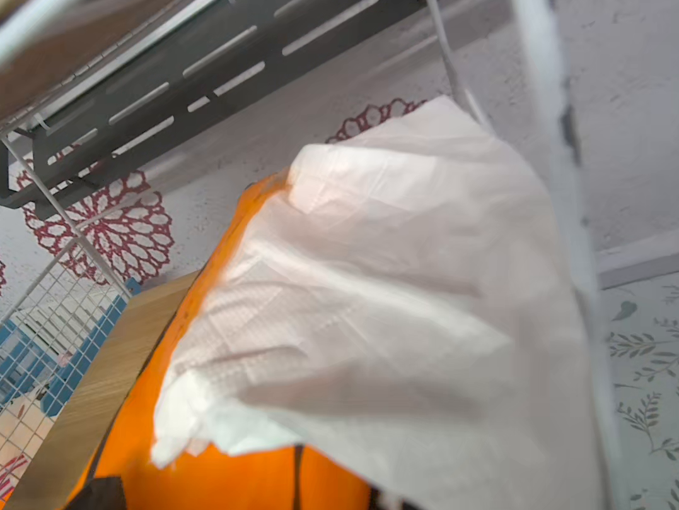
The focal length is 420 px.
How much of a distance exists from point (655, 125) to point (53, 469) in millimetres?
560

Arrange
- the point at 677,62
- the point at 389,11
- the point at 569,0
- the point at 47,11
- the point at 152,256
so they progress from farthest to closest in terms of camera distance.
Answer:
1. the point at 152,256
2. the point at 677,62
3. the point at 569,0
4. the point at 389,11
5. the point at 47,11

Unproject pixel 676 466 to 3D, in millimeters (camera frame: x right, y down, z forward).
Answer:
(240, 144, 357)

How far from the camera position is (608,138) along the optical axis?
459mm

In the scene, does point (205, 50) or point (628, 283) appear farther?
point (628, 283)

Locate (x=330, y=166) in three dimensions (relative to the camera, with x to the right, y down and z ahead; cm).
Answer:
(-0.4, -3.0, 15.6)

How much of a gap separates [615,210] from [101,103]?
535 mm

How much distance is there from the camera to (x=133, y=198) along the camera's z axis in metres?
0.498

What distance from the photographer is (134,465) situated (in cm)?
8.9

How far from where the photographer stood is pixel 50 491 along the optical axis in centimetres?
21.7

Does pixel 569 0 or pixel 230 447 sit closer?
pixel 230 447

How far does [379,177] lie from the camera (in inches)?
5.82

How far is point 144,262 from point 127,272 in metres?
0.035

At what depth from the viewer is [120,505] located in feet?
0.274

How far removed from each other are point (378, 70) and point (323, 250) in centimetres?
35.7

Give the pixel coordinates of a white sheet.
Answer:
(382, 319)

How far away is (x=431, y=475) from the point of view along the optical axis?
7.4 cm

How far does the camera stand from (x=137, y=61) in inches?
14.60
